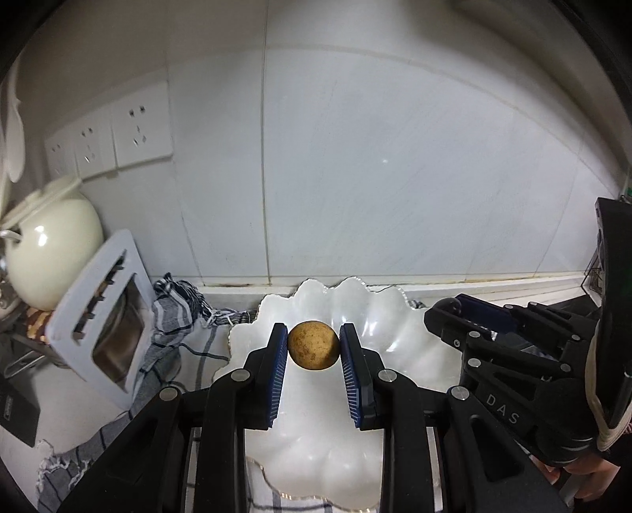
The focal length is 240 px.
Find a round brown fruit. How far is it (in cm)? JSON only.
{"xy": [313, 345], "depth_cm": 11.0}
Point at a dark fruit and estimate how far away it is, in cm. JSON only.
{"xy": [449, 305], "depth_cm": 15.6}
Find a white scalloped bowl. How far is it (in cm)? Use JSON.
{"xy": [395, 335], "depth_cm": 31.5}
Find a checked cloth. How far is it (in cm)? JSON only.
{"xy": [173, 327], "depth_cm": 28.4}
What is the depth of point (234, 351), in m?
0.239
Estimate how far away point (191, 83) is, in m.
0.175
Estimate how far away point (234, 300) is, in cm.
34.4
